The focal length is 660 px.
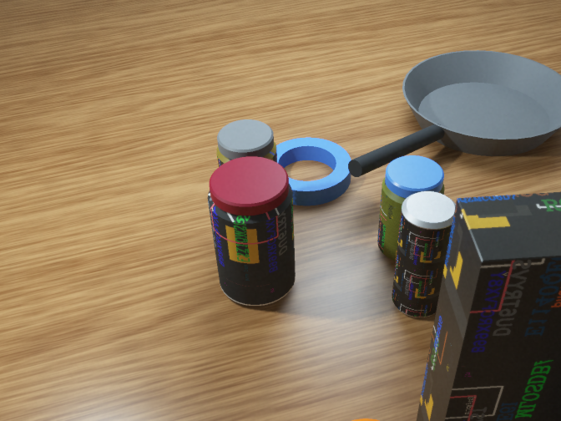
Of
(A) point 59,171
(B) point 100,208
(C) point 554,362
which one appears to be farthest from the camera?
(A) point 59,171

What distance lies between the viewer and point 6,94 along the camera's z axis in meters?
1.063

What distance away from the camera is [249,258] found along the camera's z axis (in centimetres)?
65.3

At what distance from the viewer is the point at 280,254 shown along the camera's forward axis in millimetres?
664

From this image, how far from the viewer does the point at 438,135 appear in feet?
2.845

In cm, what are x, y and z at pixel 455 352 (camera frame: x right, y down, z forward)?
(11.8, 9.6, 44.3)

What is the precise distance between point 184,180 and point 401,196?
12.61 inches

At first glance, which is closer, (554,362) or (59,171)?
(554,362)

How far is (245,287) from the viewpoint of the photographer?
68.3 centimetres

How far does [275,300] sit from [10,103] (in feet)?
1.988

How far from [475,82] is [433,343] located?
0.635 meters

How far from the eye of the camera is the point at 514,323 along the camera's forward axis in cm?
41.3

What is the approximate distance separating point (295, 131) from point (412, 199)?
359 mm

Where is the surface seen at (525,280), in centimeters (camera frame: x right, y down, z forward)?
(14.4, 4.1, 38.7)

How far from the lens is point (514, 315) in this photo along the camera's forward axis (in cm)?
40.8

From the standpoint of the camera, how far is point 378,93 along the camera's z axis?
3.359 feet

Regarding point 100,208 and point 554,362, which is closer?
point 554,362

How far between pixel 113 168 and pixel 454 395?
595mm

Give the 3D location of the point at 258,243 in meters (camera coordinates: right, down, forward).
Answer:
(-0.022, 0.032, 0.640)

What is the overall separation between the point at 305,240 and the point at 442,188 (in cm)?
17.5

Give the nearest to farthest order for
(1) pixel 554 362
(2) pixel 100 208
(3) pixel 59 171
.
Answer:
(1) pixel 554 362 → (2) pixel 100 208 → (3) pixel 59 171

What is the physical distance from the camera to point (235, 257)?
657 millimetres
